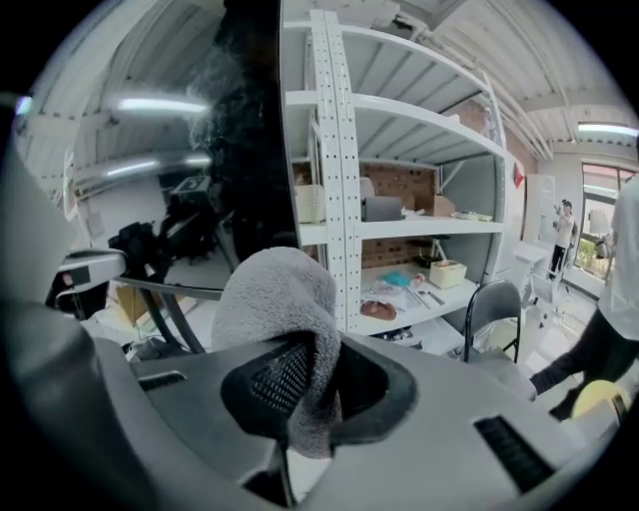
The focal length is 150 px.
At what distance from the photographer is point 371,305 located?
0.662m

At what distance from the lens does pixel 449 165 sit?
2.979 ft

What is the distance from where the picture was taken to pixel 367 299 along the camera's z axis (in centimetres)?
70.1

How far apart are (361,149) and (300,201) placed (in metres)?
0.609

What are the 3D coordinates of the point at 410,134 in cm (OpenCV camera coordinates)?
(42.4, -59.4, 54.7)

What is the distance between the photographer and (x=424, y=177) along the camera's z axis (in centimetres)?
109.4

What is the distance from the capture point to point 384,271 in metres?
1.126

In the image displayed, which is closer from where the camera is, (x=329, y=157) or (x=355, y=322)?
(x=329, y=157)

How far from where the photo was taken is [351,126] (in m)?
0.373

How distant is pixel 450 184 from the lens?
37.82 inches

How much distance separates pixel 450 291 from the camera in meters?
0.757

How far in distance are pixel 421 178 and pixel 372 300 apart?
117.5 centimetres

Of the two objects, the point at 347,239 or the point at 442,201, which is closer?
the point at 347,239

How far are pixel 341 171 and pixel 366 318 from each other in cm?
61.5

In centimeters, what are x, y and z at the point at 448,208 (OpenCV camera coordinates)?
(74.5, -29.2, 71.9)

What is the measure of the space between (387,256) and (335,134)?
3.629 feet

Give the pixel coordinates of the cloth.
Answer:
(278, 298)

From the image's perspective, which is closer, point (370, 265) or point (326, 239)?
point (326, 239)
